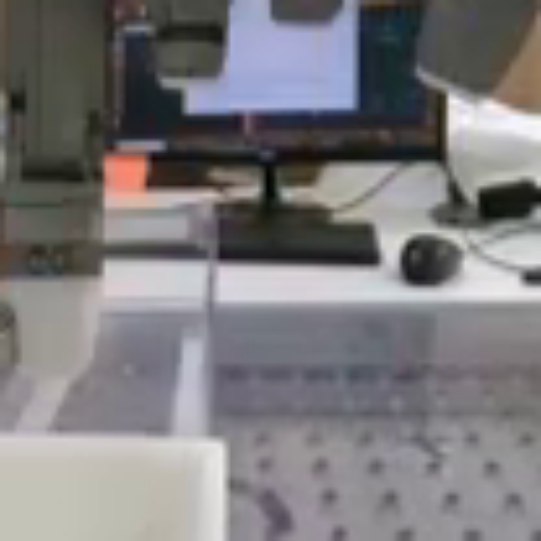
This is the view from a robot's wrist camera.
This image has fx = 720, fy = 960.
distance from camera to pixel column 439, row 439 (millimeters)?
347 mm.

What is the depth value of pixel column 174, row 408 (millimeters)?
331 mm.

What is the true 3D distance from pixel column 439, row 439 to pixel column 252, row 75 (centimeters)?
83 cm.

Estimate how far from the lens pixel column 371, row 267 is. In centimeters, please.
92 cm.

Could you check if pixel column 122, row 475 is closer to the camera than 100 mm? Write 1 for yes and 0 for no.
0

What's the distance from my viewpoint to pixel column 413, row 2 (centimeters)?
110 cm.

